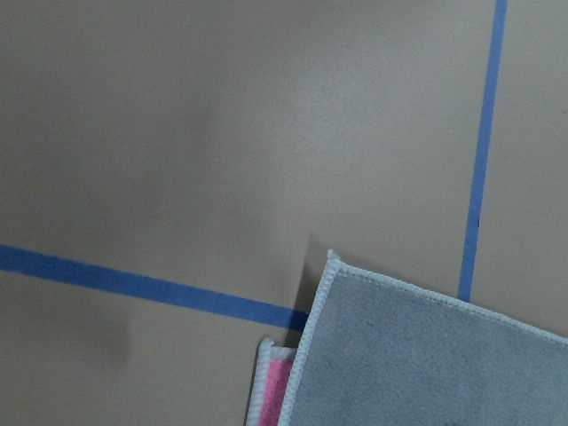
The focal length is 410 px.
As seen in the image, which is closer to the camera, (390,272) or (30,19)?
(30,19)

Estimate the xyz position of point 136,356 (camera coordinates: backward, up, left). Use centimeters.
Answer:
(-18.5, -6.3, 6.6)

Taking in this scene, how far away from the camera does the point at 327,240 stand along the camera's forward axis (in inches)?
8.78

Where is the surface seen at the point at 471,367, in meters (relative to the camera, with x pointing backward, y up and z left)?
(-0.247, -0.092, -0.113)

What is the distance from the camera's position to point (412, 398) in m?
0.230

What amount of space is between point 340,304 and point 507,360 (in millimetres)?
126

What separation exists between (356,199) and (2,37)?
0.604 ft

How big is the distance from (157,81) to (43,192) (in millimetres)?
72

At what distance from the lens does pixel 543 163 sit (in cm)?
28.8

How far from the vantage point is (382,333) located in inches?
8.91

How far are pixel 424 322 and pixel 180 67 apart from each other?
19.2 centimetres

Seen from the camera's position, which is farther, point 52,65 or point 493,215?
point 493,215

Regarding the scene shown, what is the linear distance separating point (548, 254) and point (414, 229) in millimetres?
112

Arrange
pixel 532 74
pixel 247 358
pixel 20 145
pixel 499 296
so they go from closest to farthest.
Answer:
pixel 20 145 < pixel 247 358 < pixel 499 296 < pixel 532 74

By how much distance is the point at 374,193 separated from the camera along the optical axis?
236mm

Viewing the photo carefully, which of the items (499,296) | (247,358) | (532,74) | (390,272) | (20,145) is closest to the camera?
(20,145)

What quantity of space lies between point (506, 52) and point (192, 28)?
0.707ft

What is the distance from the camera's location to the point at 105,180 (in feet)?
0.609

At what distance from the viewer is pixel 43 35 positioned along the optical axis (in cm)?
18.1

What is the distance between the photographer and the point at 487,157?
0.270 m

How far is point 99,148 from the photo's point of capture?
0.609ft

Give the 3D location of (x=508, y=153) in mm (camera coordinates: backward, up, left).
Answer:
(-277, 41, -151)
